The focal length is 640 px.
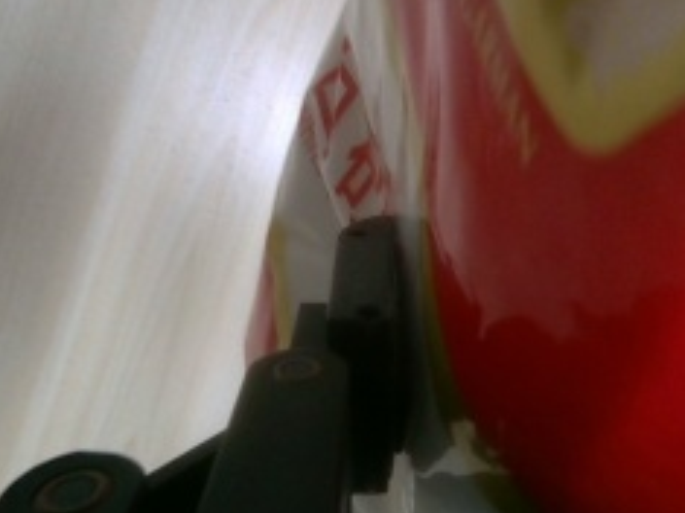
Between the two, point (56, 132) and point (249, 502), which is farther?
point (56, 132)

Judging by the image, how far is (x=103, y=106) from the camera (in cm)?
22.6

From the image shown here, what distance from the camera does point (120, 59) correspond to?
0.224 m

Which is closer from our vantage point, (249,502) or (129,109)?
(249,502)

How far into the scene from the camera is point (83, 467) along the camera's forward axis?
0.064 meters

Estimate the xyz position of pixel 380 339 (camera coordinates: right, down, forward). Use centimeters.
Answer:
(0.5, 1.0, 8.0)

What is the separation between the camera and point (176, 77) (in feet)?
0.820

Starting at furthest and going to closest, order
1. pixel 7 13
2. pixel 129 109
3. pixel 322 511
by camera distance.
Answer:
pixel 129 109 > pixel 7 13 > pixel 322 511

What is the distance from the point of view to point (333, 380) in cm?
7.1

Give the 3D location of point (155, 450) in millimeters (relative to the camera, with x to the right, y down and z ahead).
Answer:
(-98, 102, 347)

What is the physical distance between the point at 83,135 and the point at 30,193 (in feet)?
0.087

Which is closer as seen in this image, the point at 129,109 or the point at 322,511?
the point at 322,511

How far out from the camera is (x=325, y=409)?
6.7cm

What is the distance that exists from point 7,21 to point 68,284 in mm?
98

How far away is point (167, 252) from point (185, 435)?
5.12 inches

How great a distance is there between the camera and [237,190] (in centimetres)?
31.5

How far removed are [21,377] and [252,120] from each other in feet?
0.479

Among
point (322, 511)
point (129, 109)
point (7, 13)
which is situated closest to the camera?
point (322, 511)

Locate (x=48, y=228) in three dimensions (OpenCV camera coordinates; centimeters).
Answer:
(-10.2, -1.0, 22.7)

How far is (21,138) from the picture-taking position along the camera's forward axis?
20.4 centimetres

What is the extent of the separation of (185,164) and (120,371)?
98 millimetres

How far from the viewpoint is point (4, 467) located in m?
0.256
